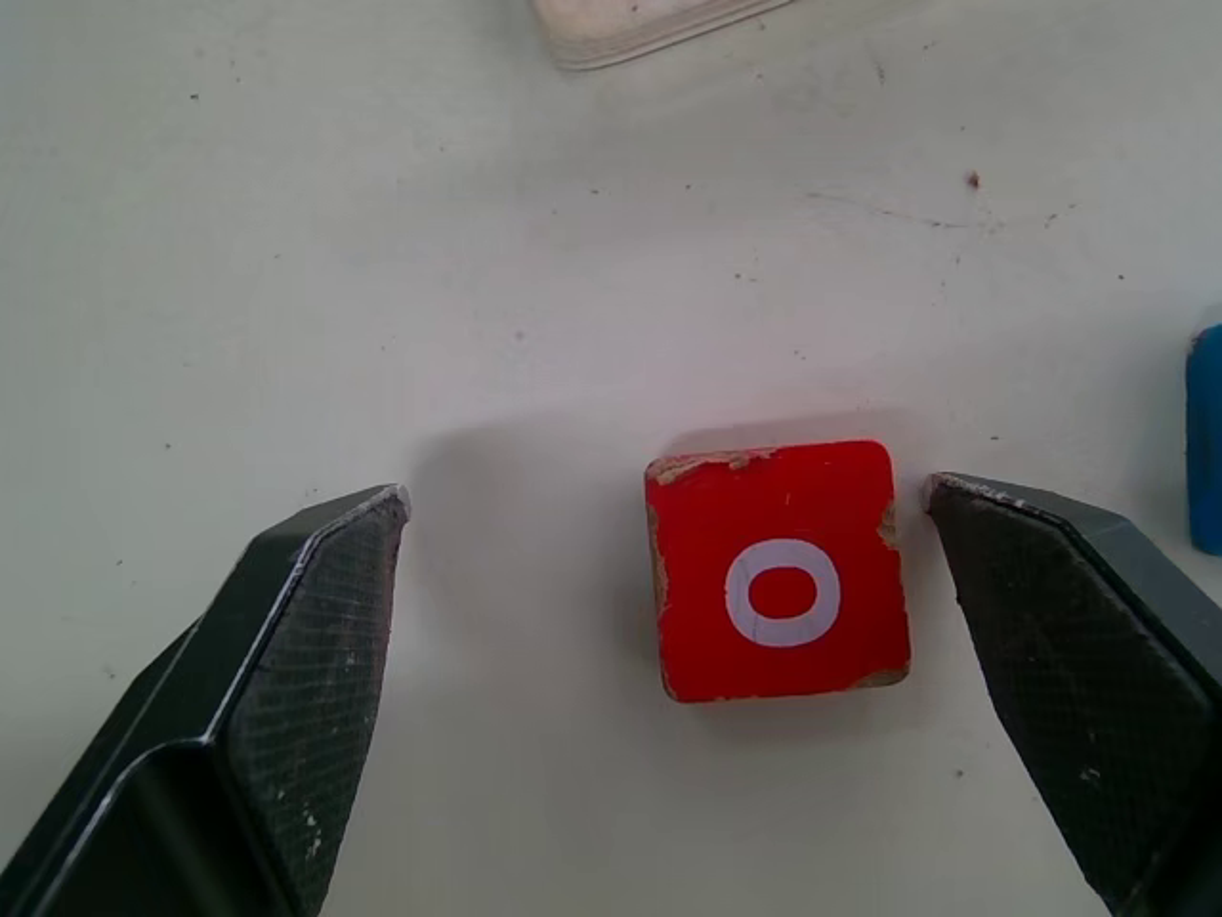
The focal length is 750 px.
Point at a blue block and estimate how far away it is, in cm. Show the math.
Location: (1203, 381)
Opposite edges: (1203, 333), (1203, 551)
Span in the image = 551 − 333 = 218 px
Physical span ≈ 3.0 cm
Depth = focal length × physical span ÷ span in the image = 750 × 3.0 ÷ 218 = 10.3 cm
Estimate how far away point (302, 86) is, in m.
0.116
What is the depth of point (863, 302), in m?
0.106
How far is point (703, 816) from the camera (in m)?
0.102
